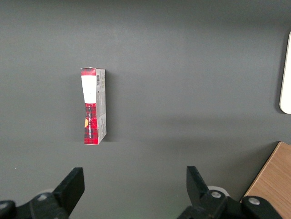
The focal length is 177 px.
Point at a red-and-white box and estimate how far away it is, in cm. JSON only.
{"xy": [93, 105], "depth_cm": 44.9}
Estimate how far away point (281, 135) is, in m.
0.572
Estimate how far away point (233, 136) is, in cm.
57.3
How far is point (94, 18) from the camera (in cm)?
49.6
